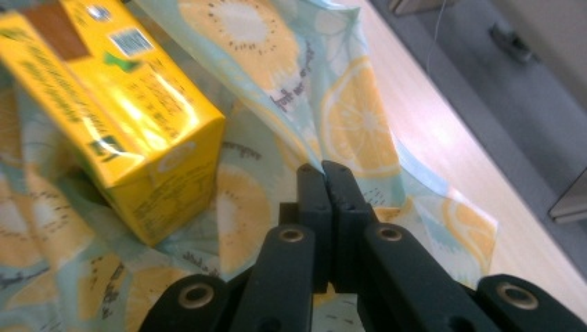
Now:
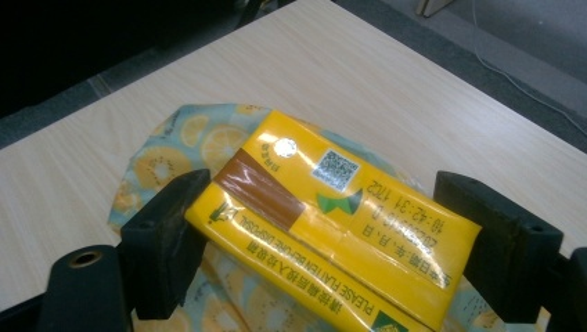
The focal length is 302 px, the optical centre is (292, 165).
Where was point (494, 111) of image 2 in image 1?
[419, 87]
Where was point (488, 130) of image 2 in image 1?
[405, 102]
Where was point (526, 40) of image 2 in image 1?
[469, 71]
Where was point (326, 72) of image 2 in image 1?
out of view
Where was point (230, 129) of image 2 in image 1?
out of view
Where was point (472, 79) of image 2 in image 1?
hidden
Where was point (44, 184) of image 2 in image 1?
out of view
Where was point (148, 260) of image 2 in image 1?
on the gripper
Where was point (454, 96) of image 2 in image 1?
[386, 58]
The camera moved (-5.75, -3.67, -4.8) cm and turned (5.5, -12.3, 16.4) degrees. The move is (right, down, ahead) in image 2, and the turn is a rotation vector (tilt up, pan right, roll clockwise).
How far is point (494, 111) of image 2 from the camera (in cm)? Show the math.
Match in image 1: (419, 87)
Lens distortion: small
With the camera's turn undone = (419, 87) rotated by (-5.5, 12.3, -16.4) degrees = (471, 65)
Shift in y = 65 − 111 = -46 px
Pixels from centre = 65 − 165 = -100 px
Depth = (focal length × move down − pixels from centre × move ahead) / shift = (302 × (-3.67) − (-100) × (-4.8)) / (-46) = (-1108.34 − 480) / (-46) = -1588.34 / (-46) = 34.5 cm
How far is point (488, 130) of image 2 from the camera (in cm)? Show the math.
Match in image 1: (405, 102)
Lens distortion: small
With the camera's turn undone = (405, 102) rotated by (-5.5, 12.3, -16.4) degrees = (461, 85)
Shift in y = 85 − 130 = -45 px
Pixels from centre = 85 − 165 = -80 px
Depth = (focal length × move down − pixels from centre × move ahead) / shift = (302 × (-3.67) − (-80) × (-4.8)) / (-45) = (-1108.34 − 384) / (-45) = -1492.34 / (-45) = 33.2 cm
